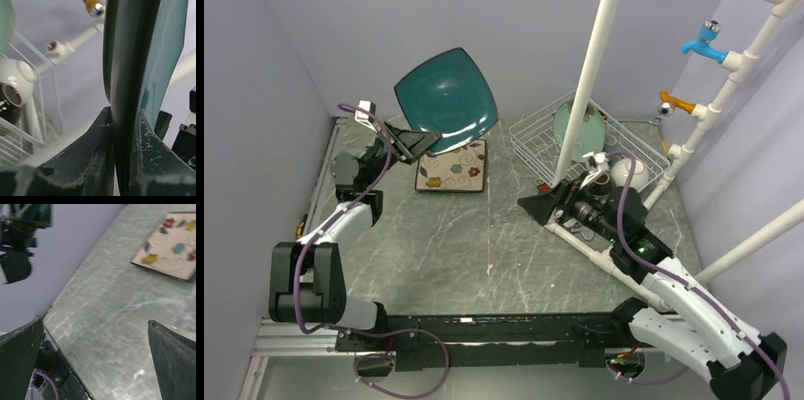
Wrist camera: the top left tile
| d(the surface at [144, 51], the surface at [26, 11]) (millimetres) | 849 |
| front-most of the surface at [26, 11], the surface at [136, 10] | surface at [136, 10] |
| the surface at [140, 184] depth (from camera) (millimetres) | 33 |
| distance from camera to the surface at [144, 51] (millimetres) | 92 |
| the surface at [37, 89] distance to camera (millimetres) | 930 |
